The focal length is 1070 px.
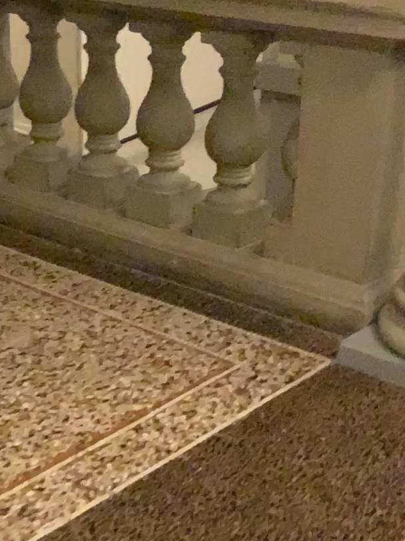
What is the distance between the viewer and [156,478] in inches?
90.7

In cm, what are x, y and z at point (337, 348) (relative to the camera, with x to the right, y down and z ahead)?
(35, 21, 284)

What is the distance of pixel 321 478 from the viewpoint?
234cm

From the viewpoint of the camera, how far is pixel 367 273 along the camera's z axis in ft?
9.40

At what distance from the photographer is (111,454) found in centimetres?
239

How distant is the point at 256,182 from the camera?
10.3 feet

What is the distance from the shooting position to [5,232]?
3725mm

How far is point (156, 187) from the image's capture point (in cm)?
343

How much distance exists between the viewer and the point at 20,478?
228cm

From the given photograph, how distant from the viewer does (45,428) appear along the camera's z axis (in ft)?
8.14
